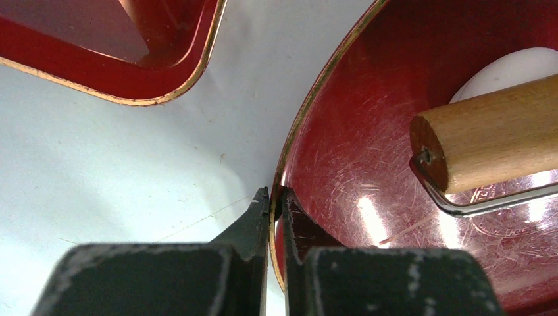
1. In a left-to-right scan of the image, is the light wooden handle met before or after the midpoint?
after
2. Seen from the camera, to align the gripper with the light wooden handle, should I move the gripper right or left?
right
